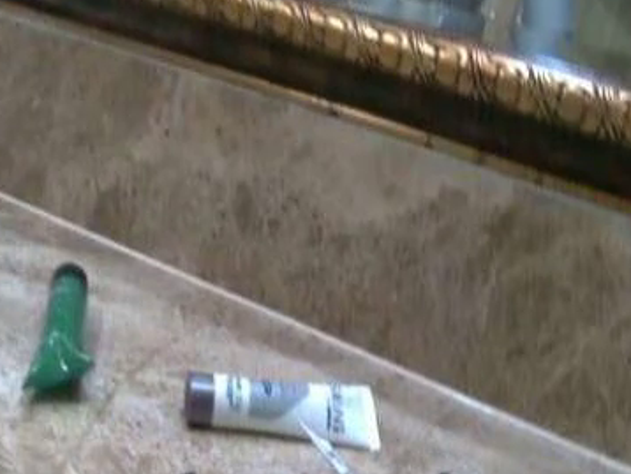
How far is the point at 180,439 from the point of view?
0.971 feet

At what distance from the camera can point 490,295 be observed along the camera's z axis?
1.329 ft

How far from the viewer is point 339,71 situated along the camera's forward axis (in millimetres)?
416

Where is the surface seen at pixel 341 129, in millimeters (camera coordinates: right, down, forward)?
(18, -57, 424)

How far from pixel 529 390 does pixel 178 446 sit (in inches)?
9.81

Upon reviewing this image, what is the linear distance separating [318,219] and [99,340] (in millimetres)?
171

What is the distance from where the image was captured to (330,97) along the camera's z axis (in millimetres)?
427

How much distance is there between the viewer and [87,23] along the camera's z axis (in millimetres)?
481

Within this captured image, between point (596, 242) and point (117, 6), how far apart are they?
37.8 cm

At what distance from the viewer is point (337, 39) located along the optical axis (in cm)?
40.6

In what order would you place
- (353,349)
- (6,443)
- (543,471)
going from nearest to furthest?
(6,443)
(543,471)
(353,349)

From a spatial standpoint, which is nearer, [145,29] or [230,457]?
[230,457]

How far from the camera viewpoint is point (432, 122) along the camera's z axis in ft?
1.33

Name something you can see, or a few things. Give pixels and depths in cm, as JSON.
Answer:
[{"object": "white mini tube", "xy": [281, 406], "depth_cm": 31.5}, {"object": "green tube", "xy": [59, 332], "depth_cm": 30.9}]

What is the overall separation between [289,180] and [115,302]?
14.5cm

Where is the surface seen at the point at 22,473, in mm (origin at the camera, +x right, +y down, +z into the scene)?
(-132, 80, 245)

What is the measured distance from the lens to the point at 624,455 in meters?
0.39

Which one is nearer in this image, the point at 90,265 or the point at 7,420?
the point at 7,420
